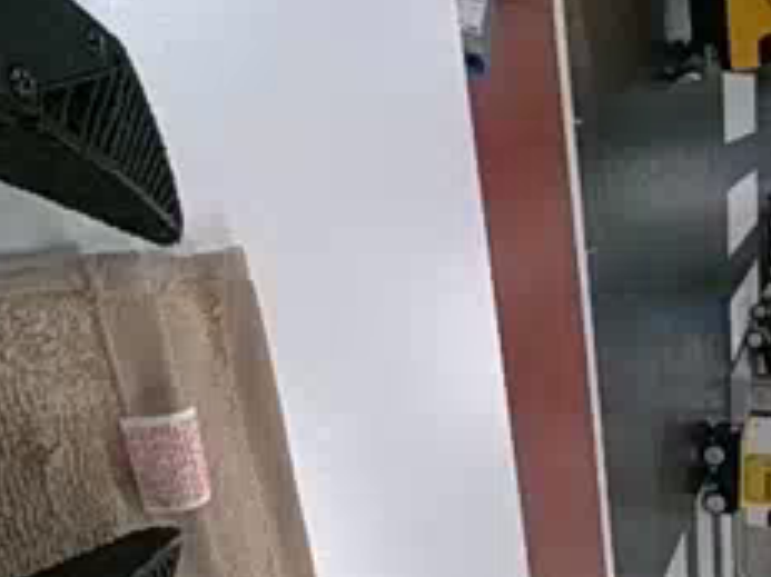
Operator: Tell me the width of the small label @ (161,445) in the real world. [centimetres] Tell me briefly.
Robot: Probably around 1.8 cm.
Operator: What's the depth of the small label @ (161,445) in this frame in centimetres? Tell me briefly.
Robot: Depth: 19.0 cm.
